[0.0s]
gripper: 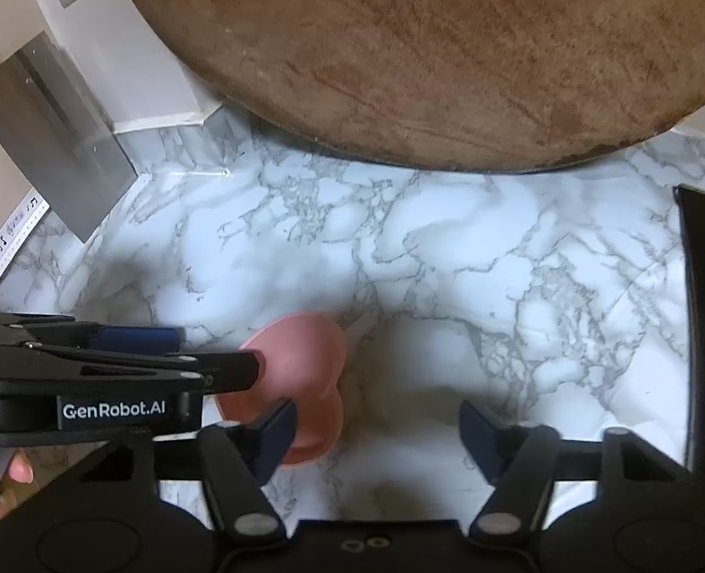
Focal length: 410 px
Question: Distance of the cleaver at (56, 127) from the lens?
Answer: About 28.0 cm.

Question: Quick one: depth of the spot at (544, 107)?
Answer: About 20.3 cm.

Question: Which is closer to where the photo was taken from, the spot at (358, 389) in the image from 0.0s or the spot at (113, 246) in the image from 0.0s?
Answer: The spot at (358, 389) in the image from 0.0s.

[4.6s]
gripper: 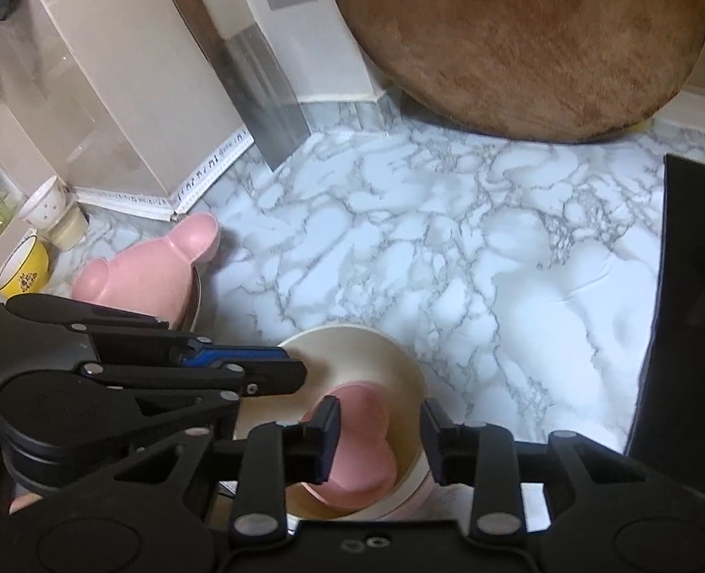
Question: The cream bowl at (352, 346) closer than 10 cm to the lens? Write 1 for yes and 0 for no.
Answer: 0

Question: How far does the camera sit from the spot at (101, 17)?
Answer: About 29.7 cm.

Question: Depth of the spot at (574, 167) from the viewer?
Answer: About 38.5 cm.

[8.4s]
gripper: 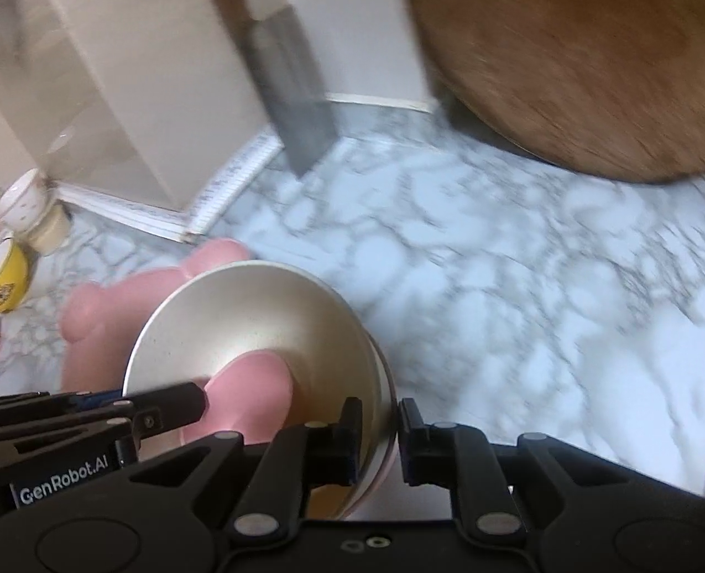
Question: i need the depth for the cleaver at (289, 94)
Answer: About 41.6 cm.

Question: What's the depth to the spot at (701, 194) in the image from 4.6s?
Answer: About 30.3 cm.

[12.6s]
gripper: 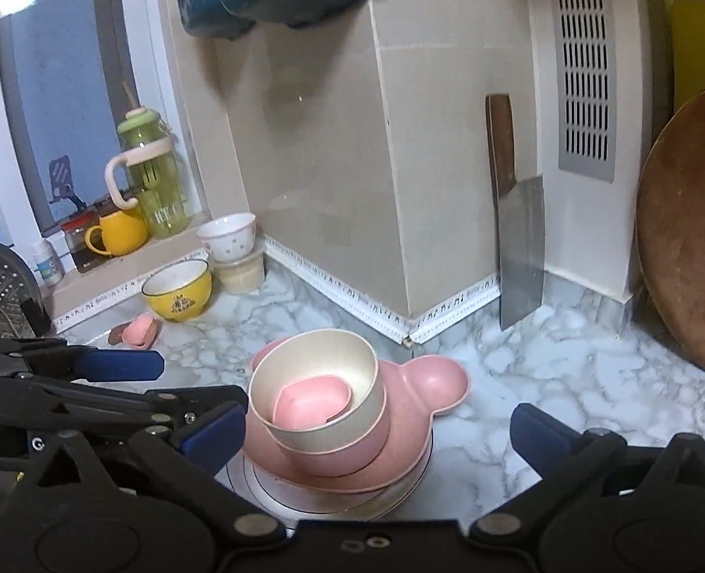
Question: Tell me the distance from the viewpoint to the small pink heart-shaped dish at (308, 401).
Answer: About 36.1 cm.

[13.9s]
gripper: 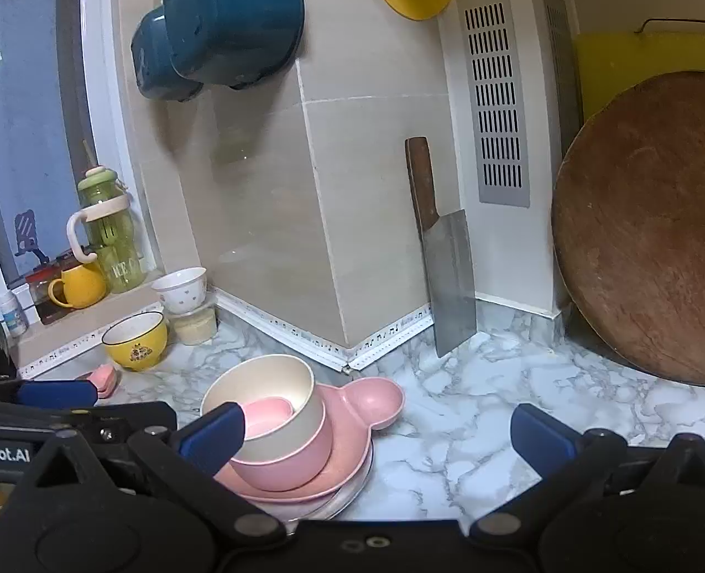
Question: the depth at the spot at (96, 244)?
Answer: About 69.3 cm.

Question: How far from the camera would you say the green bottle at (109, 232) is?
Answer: About 70.6 cm.

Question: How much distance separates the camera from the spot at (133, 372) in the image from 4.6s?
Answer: About 12.9 cm.

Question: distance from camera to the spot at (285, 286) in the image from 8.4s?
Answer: About 15.7 cm.

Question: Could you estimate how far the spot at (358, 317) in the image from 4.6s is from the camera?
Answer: About 35.1 cm.

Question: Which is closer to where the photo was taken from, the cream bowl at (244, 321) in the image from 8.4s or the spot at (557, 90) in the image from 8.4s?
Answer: The cream bowl at (244, 321) in the image from 8.4s.

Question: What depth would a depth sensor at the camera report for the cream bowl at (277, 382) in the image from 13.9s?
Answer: About 39.3 cm.

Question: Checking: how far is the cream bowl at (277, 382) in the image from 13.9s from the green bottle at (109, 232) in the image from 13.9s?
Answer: About 55.0 cm.

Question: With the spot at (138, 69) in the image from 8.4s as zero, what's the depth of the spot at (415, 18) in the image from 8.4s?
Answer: About 4.8 cm.

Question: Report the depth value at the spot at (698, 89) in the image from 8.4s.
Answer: About 23.2 cm.

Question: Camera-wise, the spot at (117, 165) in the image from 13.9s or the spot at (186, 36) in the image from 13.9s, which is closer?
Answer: The spot at (186, 36) in the image from 13.9s.

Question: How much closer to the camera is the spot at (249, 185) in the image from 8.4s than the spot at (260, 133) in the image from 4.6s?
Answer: 9.1 cm.

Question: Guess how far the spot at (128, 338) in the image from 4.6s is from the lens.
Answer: About 16.0 cm.

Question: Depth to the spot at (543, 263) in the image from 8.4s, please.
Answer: About 33.3 cm.

